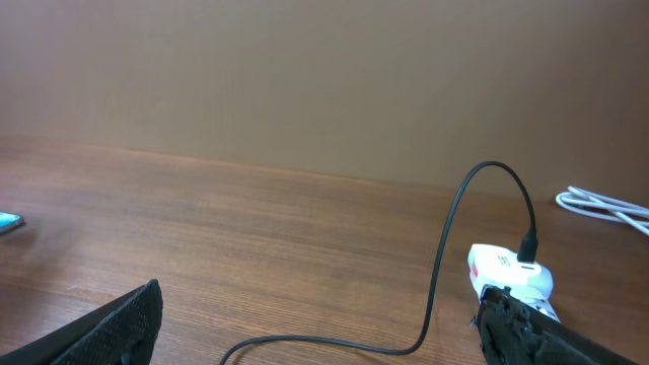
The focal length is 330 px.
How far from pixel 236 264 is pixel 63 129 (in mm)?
608

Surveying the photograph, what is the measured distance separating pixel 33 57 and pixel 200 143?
1.221ft

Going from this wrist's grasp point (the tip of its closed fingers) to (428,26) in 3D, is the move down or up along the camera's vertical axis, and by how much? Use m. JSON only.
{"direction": "up", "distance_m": 0.276}

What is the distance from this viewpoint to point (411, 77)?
545 millimetres

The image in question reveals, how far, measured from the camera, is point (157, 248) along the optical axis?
0.404 m

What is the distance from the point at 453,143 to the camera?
578 millimetres

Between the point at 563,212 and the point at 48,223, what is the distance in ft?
2.583

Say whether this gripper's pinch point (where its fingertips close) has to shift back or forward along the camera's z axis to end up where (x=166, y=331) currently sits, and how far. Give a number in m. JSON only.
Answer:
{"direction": "forward", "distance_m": 0.203}

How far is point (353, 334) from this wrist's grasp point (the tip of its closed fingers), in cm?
24.0

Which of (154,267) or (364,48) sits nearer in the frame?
(154,267)

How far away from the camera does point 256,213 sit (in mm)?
495

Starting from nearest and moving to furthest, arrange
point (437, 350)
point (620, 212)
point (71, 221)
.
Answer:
point (437, 350) → point (71, 221) → point (620, 212)

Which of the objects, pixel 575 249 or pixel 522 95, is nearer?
pixel 575 249

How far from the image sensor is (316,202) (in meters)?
0.535

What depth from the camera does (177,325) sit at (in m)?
0.304

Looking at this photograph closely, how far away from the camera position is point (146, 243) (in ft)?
1.350

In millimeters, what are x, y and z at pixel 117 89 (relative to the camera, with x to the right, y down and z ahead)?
(-408, -184, 651)

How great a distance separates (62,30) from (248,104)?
0.385 m

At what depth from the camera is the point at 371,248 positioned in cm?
42.9

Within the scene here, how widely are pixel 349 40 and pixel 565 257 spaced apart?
1.469 feet

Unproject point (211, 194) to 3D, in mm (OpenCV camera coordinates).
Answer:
(-181, 21, 541)

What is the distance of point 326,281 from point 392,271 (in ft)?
0.272

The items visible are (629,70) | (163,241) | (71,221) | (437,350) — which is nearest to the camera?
(437,350)

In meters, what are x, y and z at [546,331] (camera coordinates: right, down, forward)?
(0.047, 0.031, 0.068)

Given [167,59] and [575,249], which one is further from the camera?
[167,59]

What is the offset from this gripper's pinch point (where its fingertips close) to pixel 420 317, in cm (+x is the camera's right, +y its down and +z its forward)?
(10.0, 10.2, 23.5)

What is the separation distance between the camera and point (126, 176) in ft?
1.914
